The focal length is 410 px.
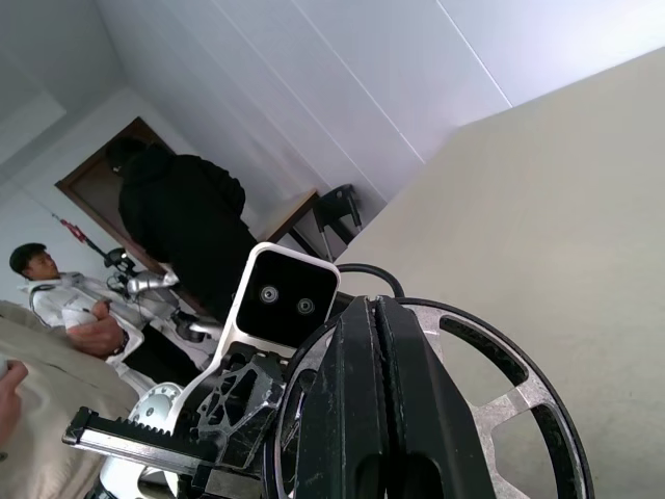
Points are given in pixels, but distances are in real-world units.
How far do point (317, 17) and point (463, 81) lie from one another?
445 millimetres

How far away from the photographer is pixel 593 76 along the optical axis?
58.7cm

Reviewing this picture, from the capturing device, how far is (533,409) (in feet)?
0.327

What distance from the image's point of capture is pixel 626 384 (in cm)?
24.0

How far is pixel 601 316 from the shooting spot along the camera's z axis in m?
0.286

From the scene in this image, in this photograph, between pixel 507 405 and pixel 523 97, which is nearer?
pixel 507 405

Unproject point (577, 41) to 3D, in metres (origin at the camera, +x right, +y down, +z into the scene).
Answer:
(0.397, -0.330, 0.645)

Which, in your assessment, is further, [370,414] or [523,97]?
[523,97]

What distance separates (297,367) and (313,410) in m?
0.052

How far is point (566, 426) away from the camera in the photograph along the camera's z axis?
0.312 ft

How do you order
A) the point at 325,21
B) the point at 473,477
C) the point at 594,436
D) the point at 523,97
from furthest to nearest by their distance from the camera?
the point at 325,21, the point at 523,97, the point at 594,436, the point at 473,477

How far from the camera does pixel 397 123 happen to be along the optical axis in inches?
45.41

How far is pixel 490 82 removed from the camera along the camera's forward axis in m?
0.828

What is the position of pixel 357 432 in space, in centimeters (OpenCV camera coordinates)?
(0.5, 2.8, 6.1)

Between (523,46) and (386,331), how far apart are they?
31.92 inches

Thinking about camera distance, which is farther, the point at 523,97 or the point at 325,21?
the point at 325,21

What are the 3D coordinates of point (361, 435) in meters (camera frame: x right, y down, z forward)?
(0.005, 0.028, 0.061)

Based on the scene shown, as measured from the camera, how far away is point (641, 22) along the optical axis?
1.871 ft

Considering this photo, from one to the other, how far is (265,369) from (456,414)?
2.81 inches

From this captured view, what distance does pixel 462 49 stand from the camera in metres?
0.815

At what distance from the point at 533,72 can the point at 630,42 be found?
0.534 feet

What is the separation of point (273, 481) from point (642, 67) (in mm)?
654

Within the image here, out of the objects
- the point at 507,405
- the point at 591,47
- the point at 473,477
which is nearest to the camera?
the point at 473,477
